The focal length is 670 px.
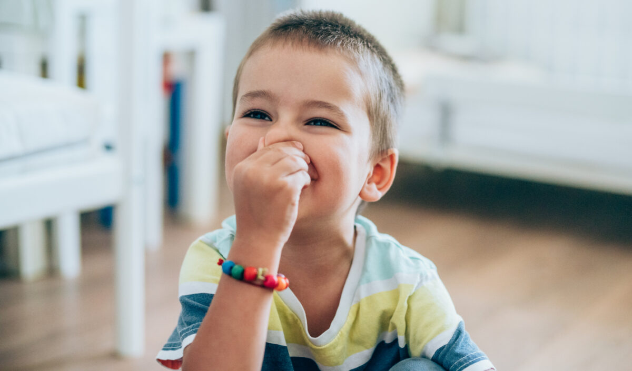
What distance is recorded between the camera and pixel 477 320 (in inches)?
54.1

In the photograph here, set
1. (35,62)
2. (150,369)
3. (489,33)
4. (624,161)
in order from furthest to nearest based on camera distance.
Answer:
(489,33) → (624,161) → (35,62) → (150,369)

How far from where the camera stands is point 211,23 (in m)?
1.77

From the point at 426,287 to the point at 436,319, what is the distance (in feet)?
0.12

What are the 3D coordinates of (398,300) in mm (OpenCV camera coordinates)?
(82, 115, 667)

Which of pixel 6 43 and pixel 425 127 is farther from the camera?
pixel 425 127

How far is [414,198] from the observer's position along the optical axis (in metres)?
2.18

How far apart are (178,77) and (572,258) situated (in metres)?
1.17

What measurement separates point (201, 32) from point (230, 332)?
130 cm

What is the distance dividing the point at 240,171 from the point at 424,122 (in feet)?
5.63

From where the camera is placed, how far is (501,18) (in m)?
2.80

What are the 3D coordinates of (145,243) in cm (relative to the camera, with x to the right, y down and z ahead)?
(-43, 15, 170)

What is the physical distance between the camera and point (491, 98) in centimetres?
199

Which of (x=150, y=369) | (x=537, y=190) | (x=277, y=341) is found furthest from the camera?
(x=537, y=190)

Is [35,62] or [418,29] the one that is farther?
[418,29]

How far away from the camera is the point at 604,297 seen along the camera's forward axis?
1.51 meters

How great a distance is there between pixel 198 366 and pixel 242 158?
7.4 inches

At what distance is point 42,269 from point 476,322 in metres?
0.96

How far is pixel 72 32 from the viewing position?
4.74 ft

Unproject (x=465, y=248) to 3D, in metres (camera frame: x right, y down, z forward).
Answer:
(0.40, 0.17, 1.77)

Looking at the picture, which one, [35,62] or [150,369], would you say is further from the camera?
[35,62]

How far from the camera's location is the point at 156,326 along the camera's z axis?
129 centimetres

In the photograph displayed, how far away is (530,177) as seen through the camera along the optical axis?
7.18ft
